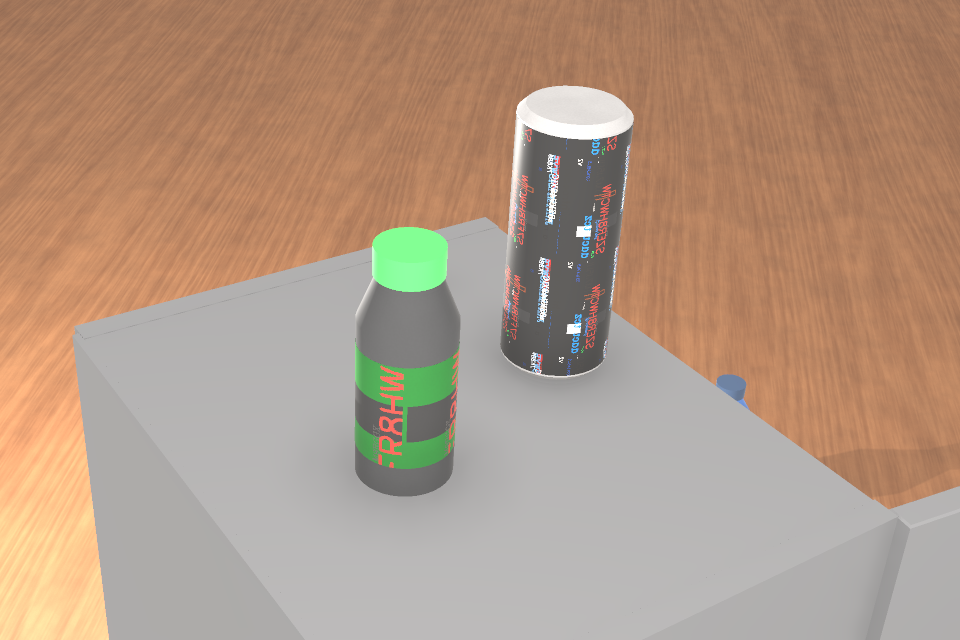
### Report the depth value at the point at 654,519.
about 0.59 metres

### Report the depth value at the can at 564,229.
about 0.63 metres

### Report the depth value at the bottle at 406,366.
about 0.56 metres

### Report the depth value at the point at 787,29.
about 2.80 metres

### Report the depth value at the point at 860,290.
about 1.90 metres

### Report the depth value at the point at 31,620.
about 1.29 metres

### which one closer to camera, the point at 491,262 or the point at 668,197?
the point at 491,262

